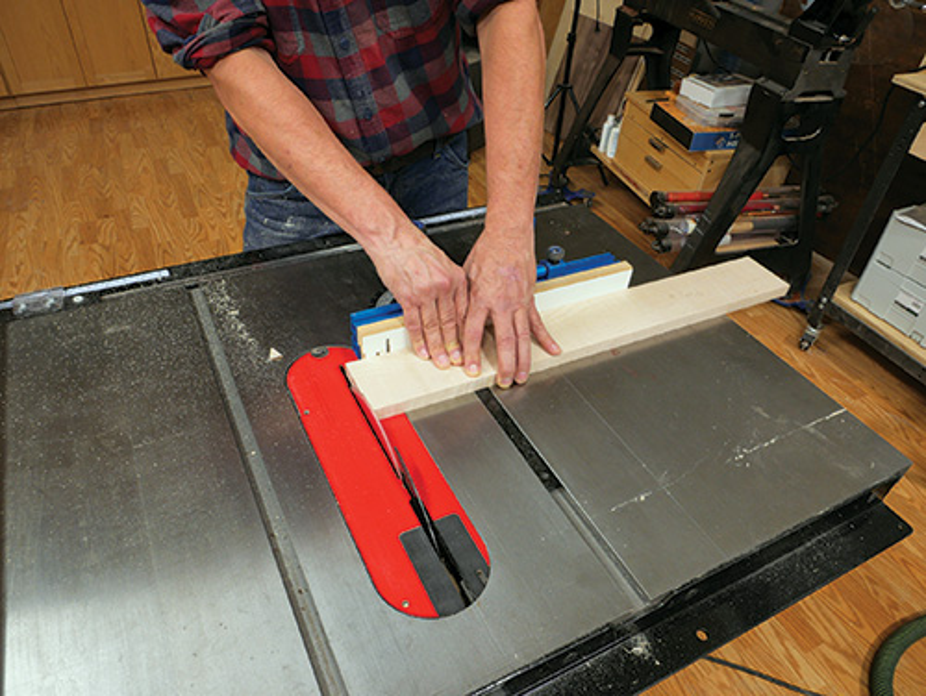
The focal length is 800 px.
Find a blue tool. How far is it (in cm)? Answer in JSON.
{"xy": [543, 274], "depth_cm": 106.6}
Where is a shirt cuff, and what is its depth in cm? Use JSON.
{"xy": [223, 41], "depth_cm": 90.6}
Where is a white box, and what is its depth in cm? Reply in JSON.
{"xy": [717, 89], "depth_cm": 215.9}
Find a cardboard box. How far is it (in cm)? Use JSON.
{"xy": [691, 128], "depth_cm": 219.3}
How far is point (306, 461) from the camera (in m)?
0.850
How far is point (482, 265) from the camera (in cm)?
93.7
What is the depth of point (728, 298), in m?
1.063
